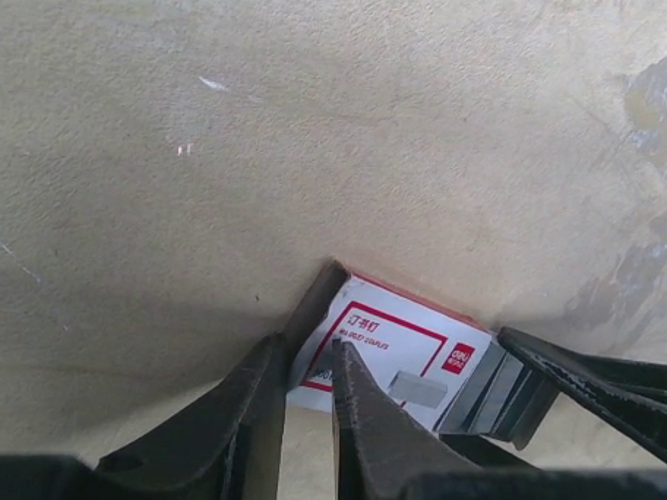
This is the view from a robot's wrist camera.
The camera depth at point (606, 18) is 6.2in.
As the crow flies, point (394, 288) to point (460, 357) is 1.4in.
Of point (460, 357) and point (340, 259), the one sitting further away is point (460, 357).
The photo places point (171, 373) at a depth of 5.4in.
